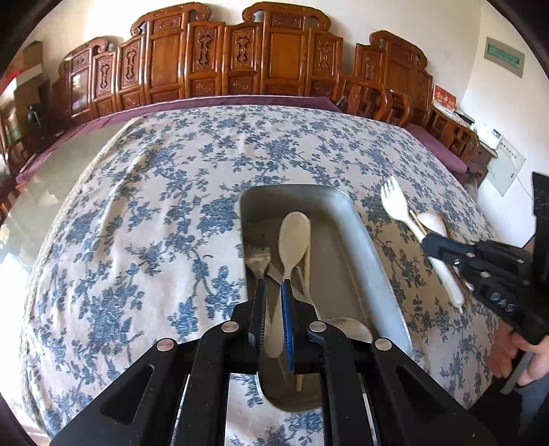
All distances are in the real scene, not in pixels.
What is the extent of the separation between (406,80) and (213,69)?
4.257ft

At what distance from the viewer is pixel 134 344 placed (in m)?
0.15

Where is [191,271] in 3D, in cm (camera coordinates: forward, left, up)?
(20.9, 8.8, -4.1)

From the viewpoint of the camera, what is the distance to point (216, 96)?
976 mm

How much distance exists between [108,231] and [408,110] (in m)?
1.04

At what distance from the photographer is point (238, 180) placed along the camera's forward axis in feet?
1.02

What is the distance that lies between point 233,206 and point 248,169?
0.09 meters

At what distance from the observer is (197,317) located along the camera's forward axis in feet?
0.59

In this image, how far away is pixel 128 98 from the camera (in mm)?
878

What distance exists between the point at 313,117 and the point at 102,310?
0.63m

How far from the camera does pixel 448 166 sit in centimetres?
81.2

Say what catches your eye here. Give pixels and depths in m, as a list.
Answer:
- white spoon [293,233]: 0.231 m
- blue flowered tablecloth [137,223]: 0.241 m
- pale chopstick [307,260]: 0.225 m
- metal fork [257,257]: 0.209 m

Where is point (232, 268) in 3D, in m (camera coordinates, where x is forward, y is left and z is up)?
(0.218, 0.044, -0.037)

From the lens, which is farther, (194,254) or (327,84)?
(327,84)

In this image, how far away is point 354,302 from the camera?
204 mm

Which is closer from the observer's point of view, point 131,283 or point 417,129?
point 131,283

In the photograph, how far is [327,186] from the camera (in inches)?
9.16

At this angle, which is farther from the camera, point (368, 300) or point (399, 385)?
point (368, 300)
